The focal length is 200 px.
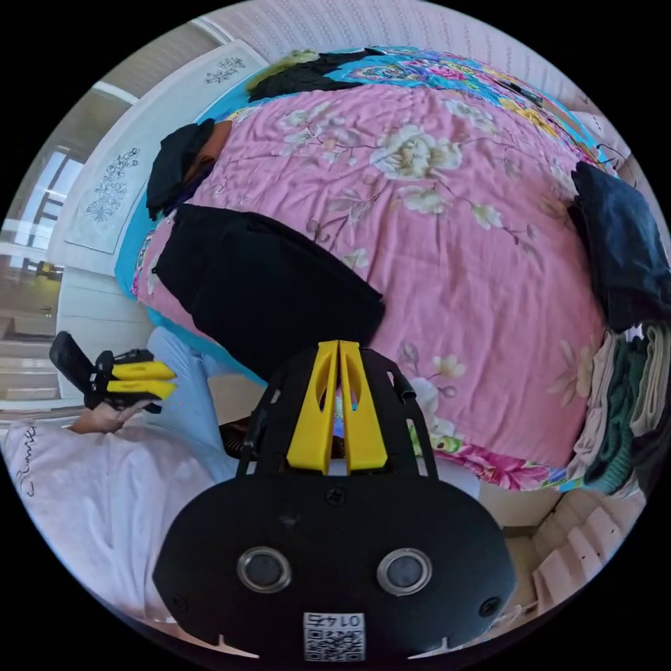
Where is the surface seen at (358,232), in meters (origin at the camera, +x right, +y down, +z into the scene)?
(0.027, -0.143, 0.230)

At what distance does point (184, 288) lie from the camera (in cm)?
32.3

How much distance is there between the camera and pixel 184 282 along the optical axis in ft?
1.050

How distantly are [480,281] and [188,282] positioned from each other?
486 millimetres

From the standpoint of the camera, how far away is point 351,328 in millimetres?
228

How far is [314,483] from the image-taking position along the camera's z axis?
0.047 m

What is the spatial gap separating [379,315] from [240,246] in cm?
24.4

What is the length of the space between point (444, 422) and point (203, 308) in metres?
0.416

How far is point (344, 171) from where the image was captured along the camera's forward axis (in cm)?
24.3

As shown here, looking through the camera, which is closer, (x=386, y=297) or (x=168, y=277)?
(x=386, y=297)

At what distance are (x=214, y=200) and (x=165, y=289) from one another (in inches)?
9.53

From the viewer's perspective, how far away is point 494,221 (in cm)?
17.6

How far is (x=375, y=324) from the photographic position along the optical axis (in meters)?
0.221

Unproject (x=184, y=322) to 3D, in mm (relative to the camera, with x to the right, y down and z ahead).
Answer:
(-336, -45, 351)

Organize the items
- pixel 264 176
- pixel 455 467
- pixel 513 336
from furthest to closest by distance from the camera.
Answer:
pixel 264 176 > pixel 455 467 > pixel 513 336

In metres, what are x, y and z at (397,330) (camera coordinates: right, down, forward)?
(0.068, -0.015, 0.216)

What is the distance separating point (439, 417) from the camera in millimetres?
205

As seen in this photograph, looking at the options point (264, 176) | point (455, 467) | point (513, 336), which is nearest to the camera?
point (513, 336)

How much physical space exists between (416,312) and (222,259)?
1.024 ft

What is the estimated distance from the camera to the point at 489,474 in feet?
0.703

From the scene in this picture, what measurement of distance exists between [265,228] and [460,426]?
14.97 inches

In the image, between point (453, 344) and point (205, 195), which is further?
point (205, 195)
